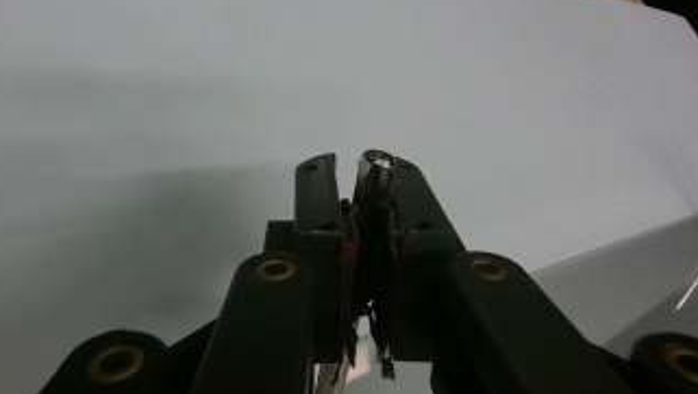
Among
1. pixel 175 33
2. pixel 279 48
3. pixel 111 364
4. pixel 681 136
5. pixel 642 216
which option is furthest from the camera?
pixel 681 136

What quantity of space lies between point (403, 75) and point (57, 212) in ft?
0.47

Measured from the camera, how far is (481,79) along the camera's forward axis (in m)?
0.23

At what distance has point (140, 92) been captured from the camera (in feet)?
0.42

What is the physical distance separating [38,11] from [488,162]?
6.80 inches

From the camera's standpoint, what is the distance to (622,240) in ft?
0.80

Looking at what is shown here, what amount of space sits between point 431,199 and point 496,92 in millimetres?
164

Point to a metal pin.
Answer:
(377, 159)

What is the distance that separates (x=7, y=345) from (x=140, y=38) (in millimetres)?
90

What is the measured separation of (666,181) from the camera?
303 mm

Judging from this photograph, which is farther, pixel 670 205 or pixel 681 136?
pixel 681 136

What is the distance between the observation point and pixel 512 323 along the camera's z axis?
0.205 feet

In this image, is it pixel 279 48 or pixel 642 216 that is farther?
pixel 642 216

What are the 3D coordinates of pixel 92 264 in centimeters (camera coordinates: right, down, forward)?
(-5.9, 1.6, 10.5)

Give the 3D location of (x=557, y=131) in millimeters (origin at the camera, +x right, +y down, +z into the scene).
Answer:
(108, -34, 255)

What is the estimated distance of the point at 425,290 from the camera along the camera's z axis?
80 millimetres

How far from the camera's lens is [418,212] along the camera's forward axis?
0.09 metres

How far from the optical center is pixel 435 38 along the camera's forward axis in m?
0.23
